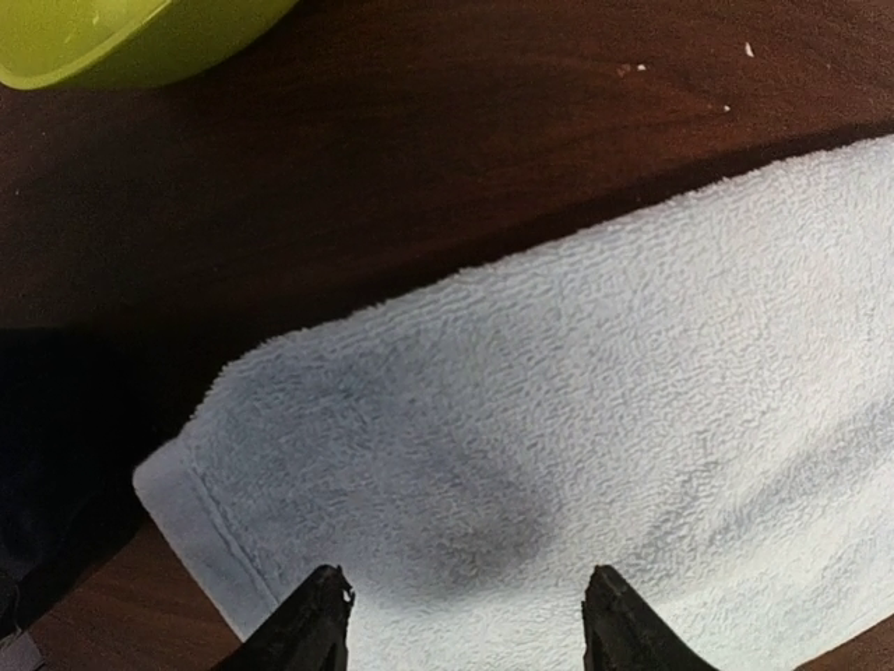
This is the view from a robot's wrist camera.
The cream-white towel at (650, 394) is located 2.5 inches from the end effector's fingertips.
The gripper, to aim squarely at the lime-green bowl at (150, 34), must move in the image up.
The lateral offset of the lime-green bowl from the gripper fingertips is 2.3 inches to the left.
Looking down the gripper's axis, the fingertips are behind the lime-green bowl by 0.6 inches.
